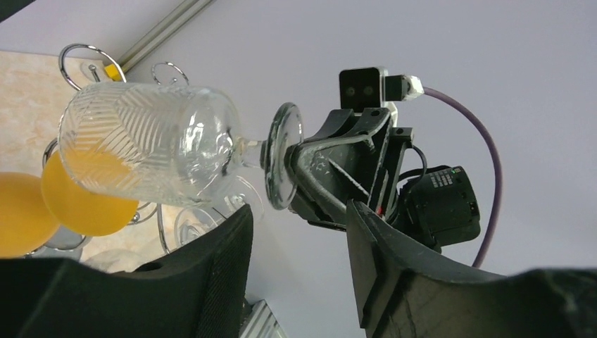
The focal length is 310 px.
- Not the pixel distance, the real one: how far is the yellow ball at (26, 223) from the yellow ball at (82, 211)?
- 87 mm
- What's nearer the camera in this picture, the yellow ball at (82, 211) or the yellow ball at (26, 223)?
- the yellow ball at (82, 211)
